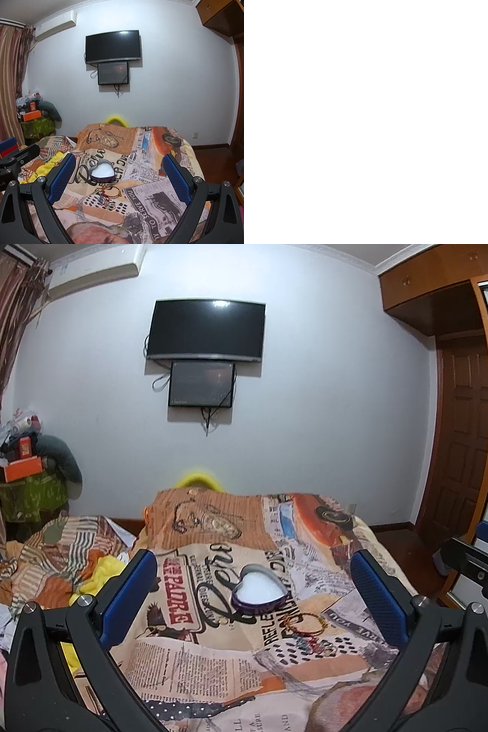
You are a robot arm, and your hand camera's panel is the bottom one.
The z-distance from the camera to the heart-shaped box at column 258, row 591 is 39.5 centimeters.
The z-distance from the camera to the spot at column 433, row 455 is 163.5 centimeters.
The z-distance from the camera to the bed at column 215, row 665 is 24.0 centimeters.
